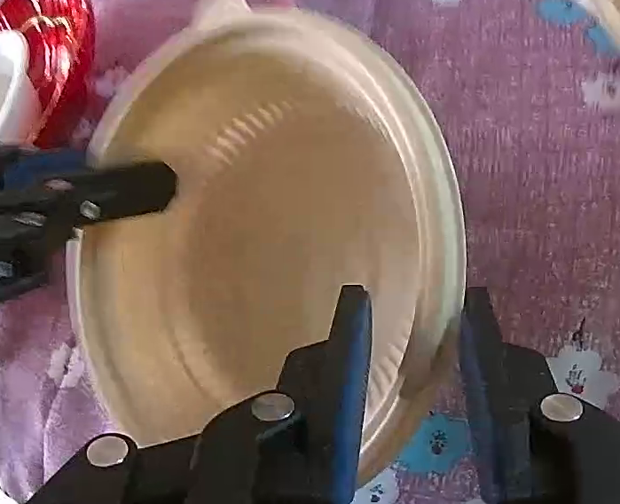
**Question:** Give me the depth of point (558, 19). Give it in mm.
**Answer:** 197 mm.

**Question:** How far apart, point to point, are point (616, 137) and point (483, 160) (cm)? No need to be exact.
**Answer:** 5 cm.

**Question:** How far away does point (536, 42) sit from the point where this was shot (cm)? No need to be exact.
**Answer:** 20 cm.

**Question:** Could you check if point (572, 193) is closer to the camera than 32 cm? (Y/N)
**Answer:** Y.

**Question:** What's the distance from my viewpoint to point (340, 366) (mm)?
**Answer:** 96 mm.

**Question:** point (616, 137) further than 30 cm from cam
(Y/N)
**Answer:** N.

